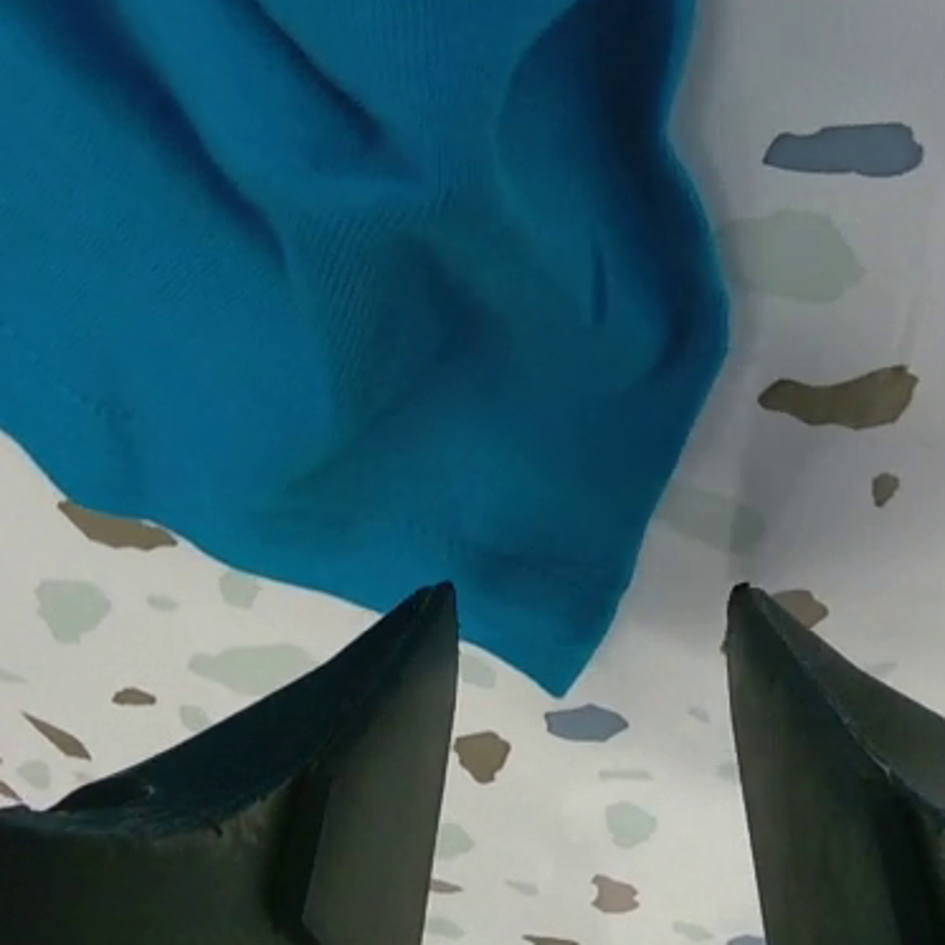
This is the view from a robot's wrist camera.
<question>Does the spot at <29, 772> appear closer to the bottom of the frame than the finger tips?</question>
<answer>yes</answer>
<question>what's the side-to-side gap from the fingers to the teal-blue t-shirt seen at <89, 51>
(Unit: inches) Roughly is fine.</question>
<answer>left 2</answer>
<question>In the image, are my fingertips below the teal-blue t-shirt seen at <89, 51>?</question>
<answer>yes</answer>
